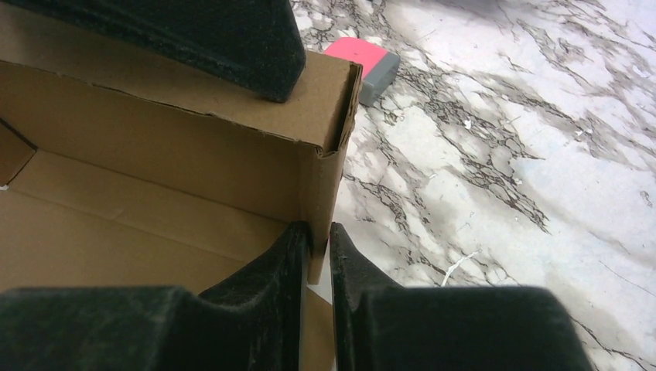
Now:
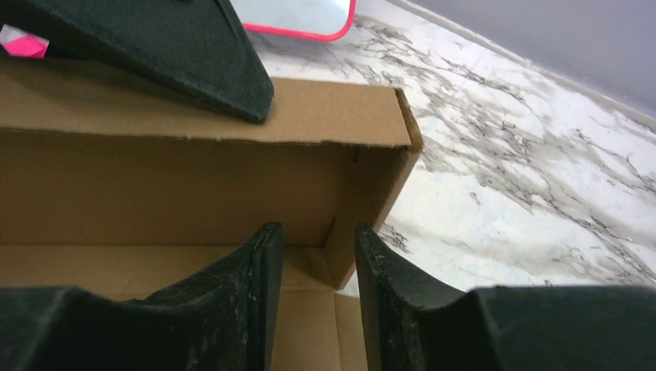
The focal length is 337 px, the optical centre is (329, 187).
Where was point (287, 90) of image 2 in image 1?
moved
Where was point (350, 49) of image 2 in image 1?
[526, 9]
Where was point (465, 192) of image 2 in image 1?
[634, 189]
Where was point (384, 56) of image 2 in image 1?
[566, 22]
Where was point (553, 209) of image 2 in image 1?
out of view
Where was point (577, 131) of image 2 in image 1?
out of view
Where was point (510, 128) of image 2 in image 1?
out of view
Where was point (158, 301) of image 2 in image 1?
on the gripper
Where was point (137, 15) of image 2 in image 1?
moved
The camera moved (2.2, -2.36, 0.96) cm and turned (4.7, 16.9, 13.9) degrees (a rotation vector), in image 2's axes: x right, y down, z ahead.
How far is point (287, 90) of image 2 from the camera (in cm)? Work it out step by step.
In image 1: it moved, so can't triangulate
Depth by eye ≈ 11.1 cm
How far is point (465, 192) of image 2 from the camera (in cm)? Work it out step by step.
In image 1: (634, 189)
Lens distortion: small
Without the rotation = (634, 189) rotated by (-4.7, -16.9, -13.9) degrees = (484, 164)
Disparity in y = 164 - 192 = -28 px
Pixels from centre = 164 - 187 = -23 px
Depth = (focal length * move down - pixels from centre * move ahead) / disparity = (337 * (-2.36) - (-23) * 0.96) / (-28) = (-795.32 - (-22.08)) / (-28) = -773.24 / (-28) = 27.6 cm
